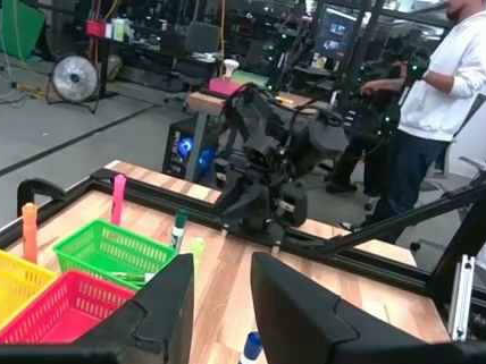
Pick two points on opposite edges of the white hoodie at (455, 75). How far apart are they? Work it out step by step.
Real size ≈ 25.2 cm
Endpoints: (430, 60), (479, 89)
Size in pixels = √((479 − 430)² + (89 − 60)²) = 57 px
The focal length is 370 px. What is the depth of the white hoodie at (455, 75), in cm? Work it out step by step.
Depth = focal length × real size / size in pixels = 370 × 25.2 / 57 = 163.6 cm
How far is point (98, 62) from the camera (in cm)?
431.6
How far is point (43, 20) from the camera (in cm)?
462.8
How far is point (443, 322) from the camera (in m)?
0.63
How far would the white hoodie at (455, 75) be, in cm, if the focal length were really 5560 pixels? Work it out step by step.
Depth = focal length × real size / size in pixels = 5560 × 25.2 / 57 = 2458.1 cm
